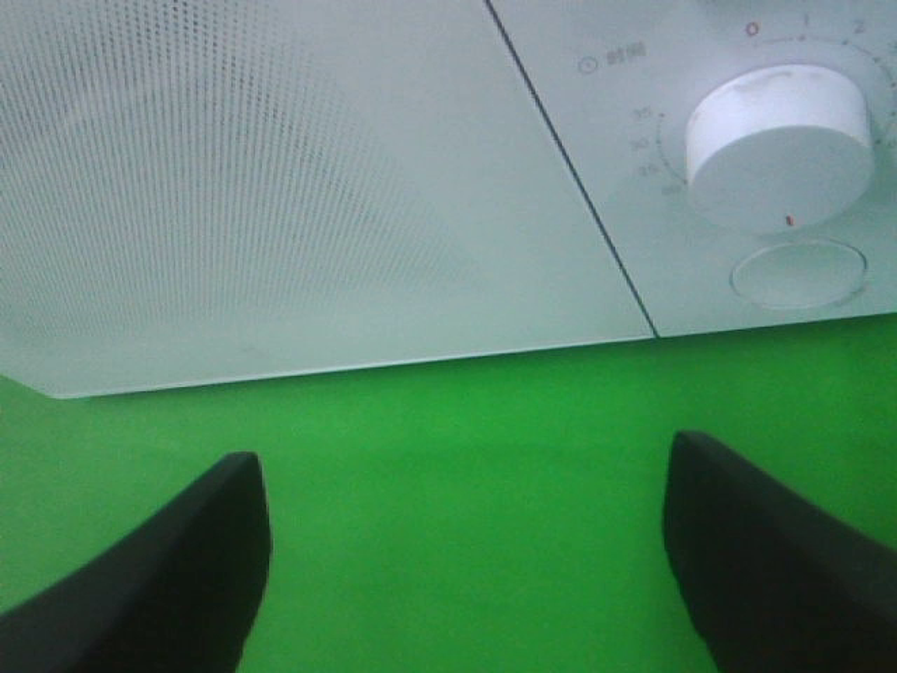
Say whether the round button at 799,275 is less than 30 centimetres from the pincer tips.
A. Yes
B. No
A
